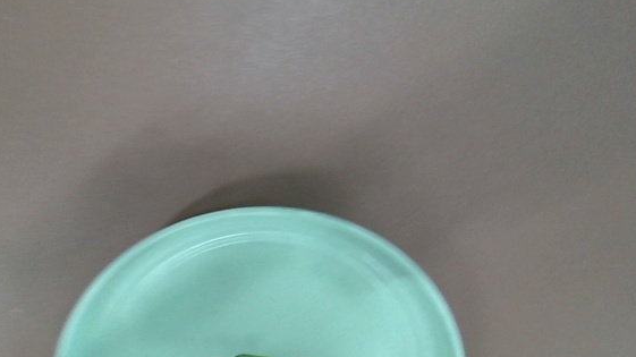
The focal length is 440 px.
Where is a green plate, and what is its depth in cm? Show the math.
Pixel: (281, 283)
Edges: (69, 318), (456, 326)
Apparent size = sqrt((456 - 69)^2 + (326 - 318)^2) = 387 px
Actual size ≈ 17.9 cm
Distance from the camera = focal length * actual size / apparent size = 440 * 17.9 / 387 = 20.4 cm
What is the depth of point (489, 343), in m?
0.236
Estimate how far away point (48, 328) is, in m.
0.224
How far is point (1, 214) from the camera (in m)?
0.208
